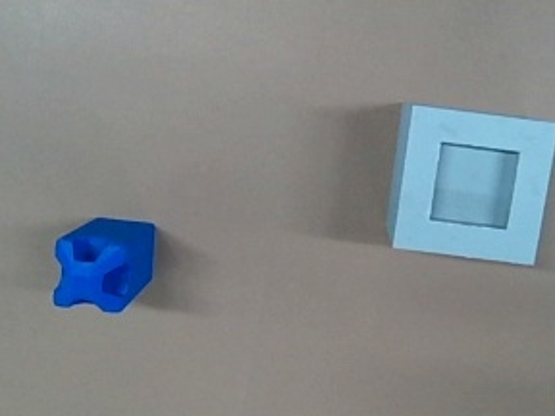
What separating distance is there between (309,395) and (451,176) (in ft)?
0.70

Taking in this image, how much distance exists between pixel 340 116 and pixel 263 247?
0.11 m

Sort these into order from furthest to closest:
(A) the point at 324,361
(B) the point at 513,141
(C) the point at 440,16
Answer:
(A) the point at 324,361 → (C) the point at 440,16 → (B) the point at 513,141

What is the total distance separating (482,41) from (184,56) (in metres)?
0.21

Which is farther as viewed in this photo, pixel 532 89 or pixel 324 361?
pixel 324 361

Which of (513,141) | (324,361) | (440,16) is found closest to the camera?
(513,141)

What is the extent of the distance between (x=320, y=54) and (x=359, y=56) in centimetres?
2.7

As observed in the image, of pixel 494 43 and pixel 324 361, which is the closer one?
pixel 494 43

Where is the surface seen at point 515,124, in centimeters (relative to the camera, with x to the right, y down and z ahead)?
(14.7, -5.2, 45.0)

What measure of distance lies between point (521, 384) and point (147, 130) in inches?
13.35

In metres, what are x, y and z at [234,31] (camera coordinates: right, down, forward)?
(-0.030, -0.124, 0.527)

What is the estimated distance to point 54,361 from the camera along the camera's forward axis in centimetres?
57.7

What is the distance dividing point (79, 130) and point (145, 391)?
20.5 cm

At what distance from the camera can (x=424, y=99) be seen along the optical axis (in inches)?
20.72

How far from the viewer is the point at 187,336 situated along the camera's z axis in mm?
567

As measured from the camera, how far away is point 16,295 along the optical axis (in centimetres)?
57.0

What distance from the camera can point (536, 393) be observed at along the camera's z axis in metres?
0.56

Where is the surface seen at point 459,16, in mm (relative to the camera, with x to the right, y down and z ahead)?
(128, -134, 515)

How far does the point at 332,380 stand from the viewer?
566 mm

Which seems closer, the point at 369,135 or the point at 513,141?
the point at 513,141

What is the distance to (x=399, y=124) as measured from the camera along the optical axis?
52.9 centimetres

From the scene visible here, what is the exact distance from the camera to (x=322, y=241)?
1.798ft

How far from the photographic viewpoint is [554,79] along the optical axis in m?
0.52
